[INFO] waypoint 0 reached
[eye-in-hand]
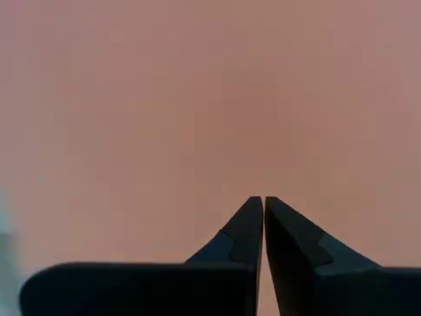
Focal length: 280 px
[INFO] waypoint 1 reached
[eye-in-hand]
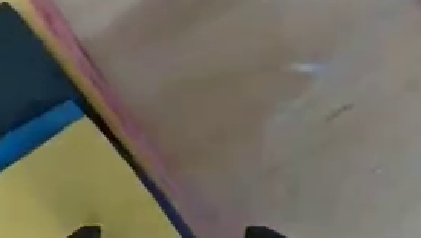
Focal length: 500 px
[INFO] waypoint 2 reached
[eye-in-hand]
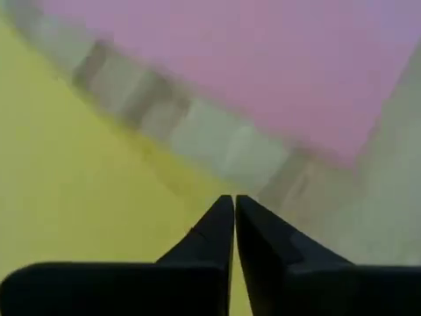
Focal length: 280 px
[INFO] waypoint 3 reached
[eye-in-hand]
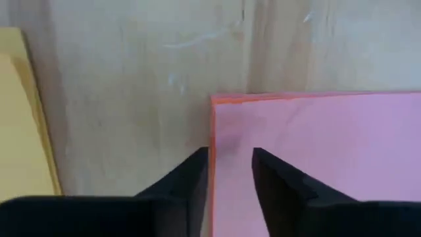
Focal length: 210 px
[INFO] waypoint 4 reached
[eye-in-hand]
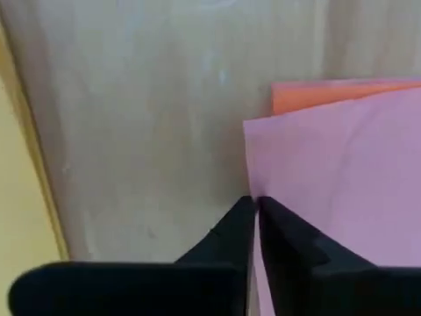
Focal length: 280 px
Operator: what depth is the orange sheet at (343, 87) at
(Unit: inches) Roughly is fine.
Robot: 4 inches.
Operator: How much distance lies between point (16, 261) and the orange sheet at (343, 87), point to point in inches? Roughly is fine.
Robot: My estimate is 6 inches.
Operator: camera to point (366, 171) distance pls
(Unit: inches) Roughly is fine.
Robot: It's 4 inches away.
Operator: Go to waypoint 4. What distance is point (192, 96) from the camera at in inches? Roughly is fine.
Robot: Roughly 4 inches.
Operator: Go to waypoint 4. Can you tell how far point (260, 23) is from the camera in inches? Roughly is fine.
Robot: Point (260, 23) sits about 4 inches away.
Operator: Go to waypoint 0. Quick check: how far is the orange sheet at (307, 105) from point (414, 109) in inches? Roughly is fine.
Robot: About 2 inches apart.
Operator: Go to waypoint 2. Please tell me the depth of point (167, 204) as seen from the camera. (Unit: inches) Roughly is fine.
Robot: I'd say 8 inches.
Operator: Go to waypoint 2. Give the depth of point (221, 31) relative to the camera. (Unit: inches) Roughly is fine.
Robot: 8 inches from the camera.
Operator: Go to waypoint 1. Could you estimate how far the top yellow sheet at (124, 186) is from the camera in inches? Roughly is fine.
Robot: Maybe 4 inches.
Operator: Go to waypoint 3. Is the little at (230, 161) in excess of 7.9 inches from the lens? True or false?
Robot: false
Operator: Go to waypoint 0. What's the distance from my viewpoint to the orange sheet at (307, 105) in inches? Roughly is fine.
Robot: Looks like 5 inches.
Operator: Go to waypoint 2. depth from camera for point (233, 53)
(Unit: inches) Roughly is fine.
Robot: About 8 inches.
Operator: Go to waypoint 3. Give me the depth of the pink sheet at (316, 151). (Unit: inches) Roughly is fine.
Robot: Around 5 inches.
